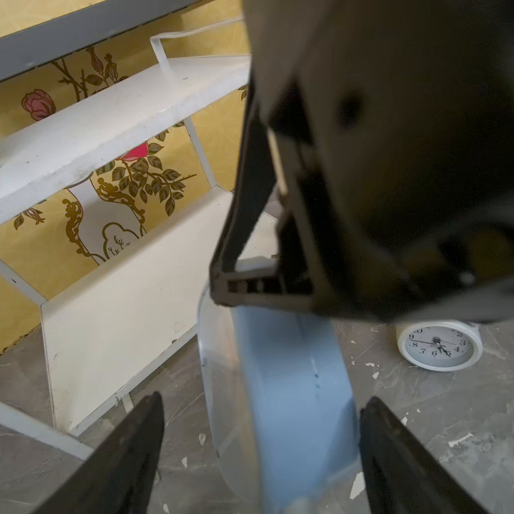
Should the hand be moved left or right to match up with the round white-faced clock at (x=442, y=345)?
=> Pretty sure it's right.
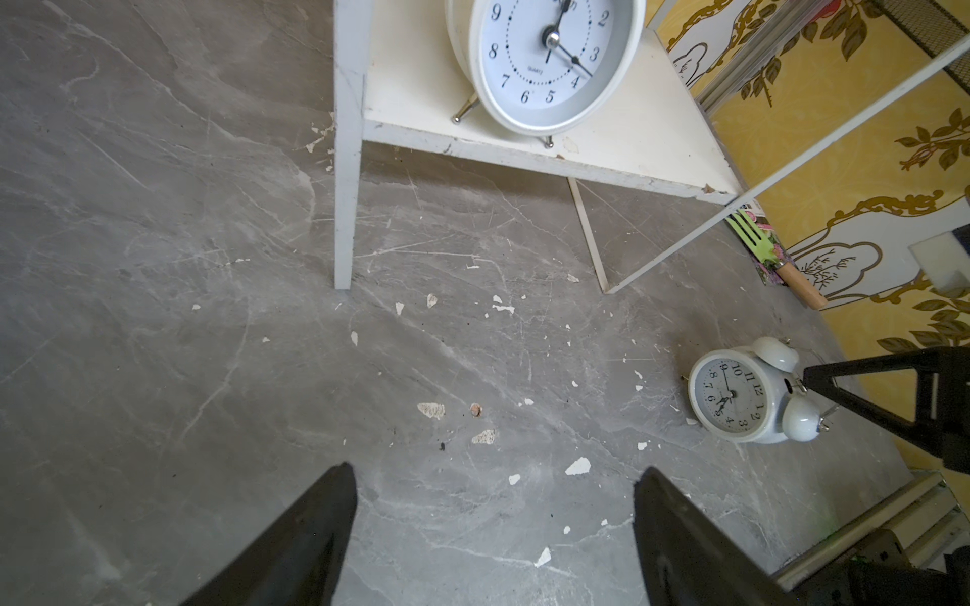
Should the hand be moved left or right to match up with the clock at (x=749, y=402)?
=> Pretty sure it's right.
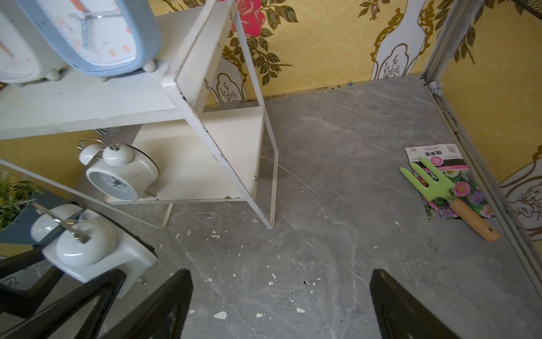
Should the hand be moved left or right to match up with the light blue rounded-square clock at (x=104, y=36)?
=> Pretty sure it's left.
